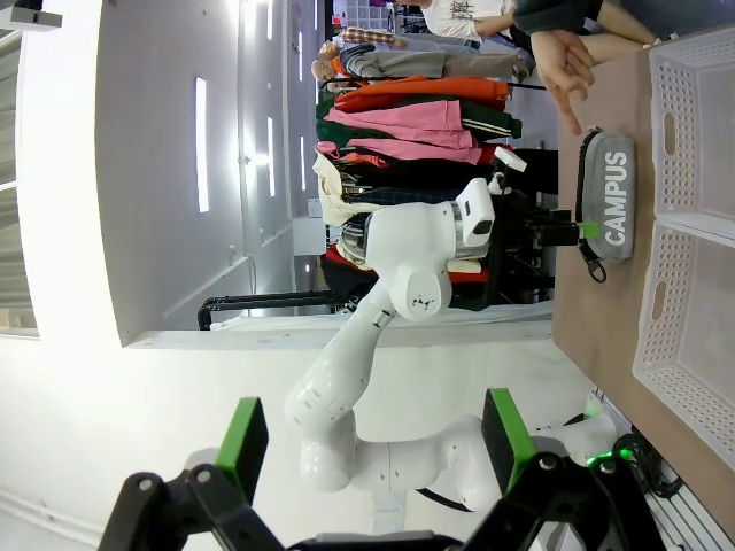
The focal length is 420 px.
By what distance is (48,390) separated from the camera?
1.875 meters

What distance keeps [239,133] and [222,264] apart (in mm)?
1398

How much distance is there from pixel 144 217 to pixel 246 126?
227.4 centimetres

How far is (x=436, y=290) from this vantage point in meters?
0.585

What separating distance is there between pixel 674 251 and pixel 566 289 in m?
0.405

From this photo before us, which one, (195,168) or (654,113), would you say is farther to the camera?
(195,168)

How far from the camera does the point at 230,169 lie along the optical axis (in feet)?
11.986

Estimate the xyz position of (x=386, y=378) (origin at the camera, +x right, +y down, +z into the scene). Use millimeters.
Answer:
(78, 441, 1879)

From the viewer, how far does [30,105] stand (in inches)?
60.09

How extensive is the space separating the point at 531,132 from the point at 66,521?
4.521m

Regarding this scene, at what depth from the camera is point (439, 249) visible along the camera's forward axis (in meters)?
0.565

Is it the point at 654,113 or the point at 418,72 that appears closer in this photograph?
the point at 654,113

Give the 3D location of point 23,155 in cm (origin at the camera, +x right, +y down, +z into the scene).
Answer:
(-184.3, -67.5, 158.6)

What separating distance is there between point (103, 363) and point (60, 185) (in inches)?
37.44

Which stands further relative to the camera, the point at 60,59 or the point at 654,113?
the point at 60,59

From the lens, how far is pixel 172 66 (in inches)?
94.09

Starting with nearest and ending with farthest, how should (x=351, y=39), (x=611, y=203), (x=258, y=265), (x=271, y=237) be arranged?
(x=611, y=203)
(x=351, y=39)
(x=258, y=265)
(x=271, y=237)

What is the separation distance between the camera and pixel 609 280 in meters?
0.655

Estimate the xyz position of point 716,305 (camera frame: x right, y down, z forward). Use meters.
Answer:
(0.428, 0.029, 0.386)

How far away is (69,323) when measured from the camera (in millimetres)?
1804

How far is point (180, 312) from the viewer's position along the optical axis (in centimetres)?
259.8

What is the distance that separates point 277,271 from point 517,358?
12.528 feet

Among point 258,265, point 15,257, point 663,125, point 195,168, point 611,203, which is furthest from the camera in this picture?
point 258,265
